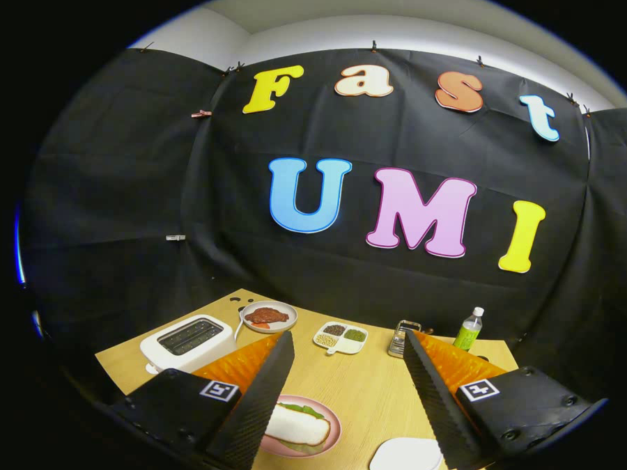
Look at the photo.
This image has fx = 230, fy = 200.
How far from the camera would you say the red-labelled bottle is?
There isn't a red-labelled bottle in this view.
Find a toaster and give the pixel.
column 186, row 341
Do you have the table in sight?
Yes
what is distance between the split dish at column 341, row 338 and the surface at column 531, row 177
Around 927 mm, point to point.
